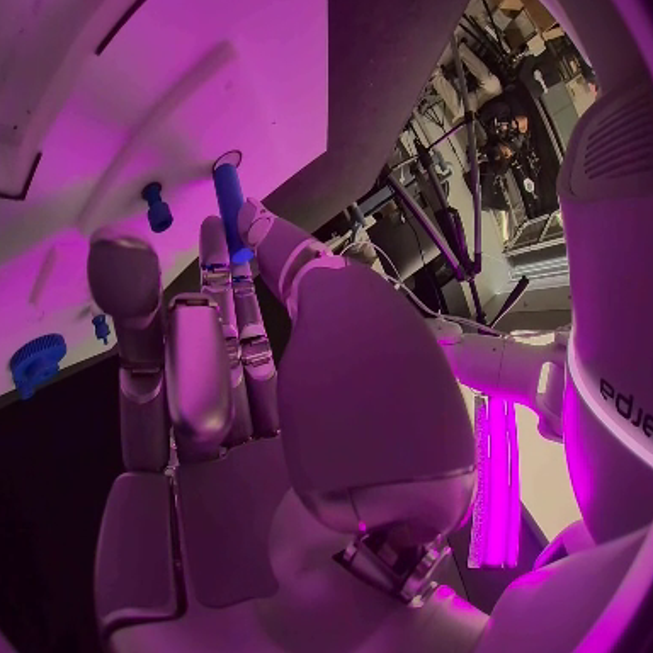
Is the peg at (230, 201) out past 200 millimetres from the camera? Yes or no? No.
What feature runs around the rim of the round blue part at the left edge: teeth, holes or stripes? Teeth
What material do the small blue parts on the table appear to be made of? Plastic
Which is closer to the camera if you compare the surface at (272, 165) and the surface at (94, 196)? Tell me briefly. The surface at (94, 196).
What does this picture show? A robotic hand reaches toward blue parts on a pale surface under purple light, with a cluttered room in the background.
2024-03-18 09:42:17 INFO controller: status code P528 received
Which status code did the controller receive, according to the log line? The controller received status code P528.
